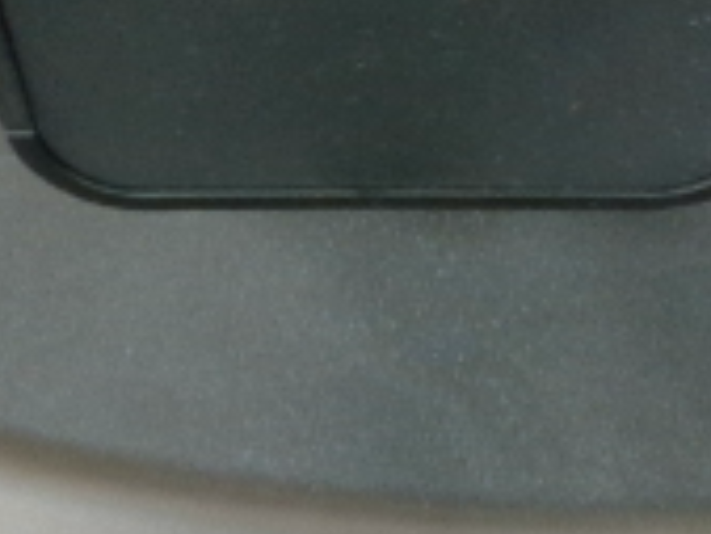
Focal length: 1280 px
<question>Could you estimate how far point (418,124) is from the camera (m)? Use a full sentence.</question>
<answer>Looking through the camera, point (418,124) is about 0.192 meters away.</answer>
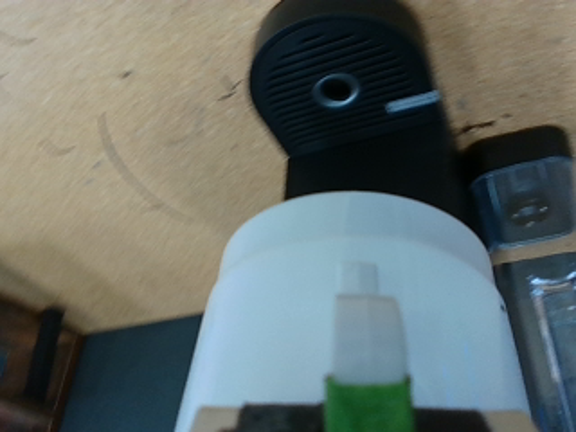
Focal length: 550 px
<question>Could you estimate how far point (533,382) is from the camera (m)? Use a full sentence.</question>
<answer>Looking through the camera, point (533,382) is about 0.326 meters away.</answer>
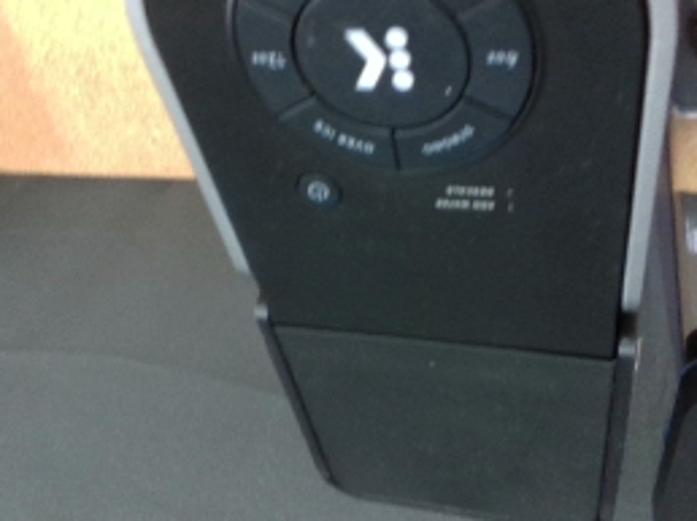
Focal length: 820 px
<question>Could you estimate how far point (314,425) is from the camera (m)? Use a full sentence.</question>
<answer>Looking through the camera, point (314,425) is about 0.320 meters away.</answer>
